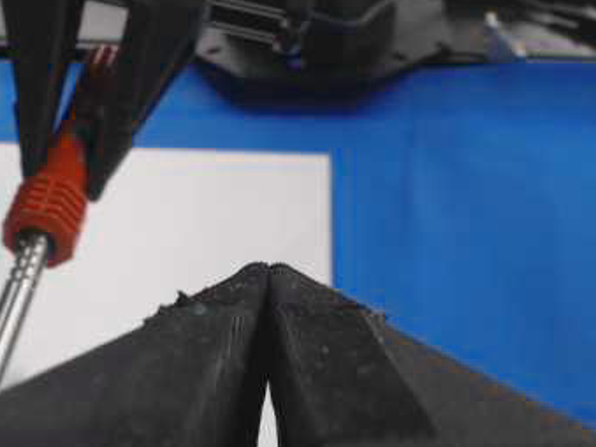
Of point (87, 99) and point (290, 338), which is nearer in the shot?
point (290, 338)

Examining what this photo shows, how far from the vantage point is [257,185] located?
1.978ft

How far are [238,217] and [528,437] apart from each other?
20.33 inches

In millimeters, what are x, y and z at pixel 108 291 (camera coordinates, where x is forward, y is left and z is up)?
(518, 88, -31)

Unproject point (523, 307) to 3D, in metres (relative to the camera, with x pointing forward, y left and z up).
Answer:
(0.539, -0.108, -0.040)

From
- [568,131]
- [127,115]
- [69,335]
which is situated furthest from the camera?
[568,131]

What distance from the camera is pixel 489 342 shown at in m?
0.516

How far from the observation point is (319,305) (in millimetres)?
103

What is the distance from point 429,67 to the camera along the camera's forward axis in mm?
726

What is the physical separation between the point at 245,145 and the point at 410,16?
18.6cm

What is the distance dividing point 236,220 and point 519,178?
0.166 meters

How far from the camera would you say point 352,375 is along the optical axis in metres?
0.078

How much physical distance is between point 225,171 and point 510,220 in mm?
155

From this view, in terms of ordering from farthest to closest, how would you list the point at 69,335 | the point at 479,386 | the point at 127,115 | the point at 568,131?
the point at 568,131 > the point at 69,335 > the point at 127,115 > the point at 479,386

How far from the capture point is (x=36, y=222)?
33.0 centimetres

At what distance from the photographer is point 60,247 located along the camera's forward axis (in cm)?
33.9

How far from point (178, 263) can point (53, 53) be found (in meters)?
0.204

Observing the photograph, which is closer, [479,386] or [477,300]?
[479,386]

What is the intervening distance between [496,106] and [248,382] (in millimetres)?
612

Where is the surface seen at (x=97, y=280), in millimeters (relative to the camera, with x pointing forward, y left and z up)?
(524, 94, -27)

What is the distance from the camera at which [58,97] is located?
353 millimetres

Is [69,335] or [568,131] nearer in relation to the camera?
[69,335]

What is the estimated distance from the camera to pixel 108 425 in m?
0.065
